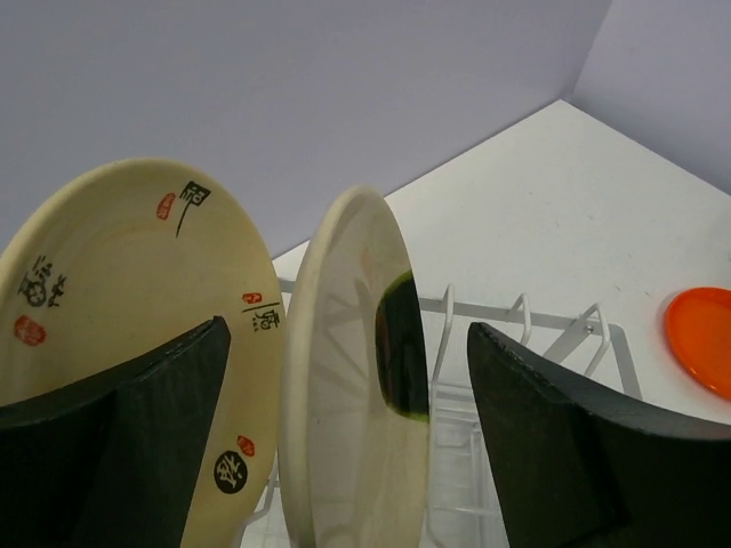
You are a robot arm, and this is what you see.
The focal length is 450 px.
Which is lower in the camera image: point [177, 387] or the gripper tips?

point [177, 387]

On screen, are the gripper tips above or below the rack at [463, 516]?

above

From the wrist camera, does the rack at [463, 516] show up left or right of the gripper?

right

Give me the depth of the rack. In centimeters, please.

40.2 centimetres

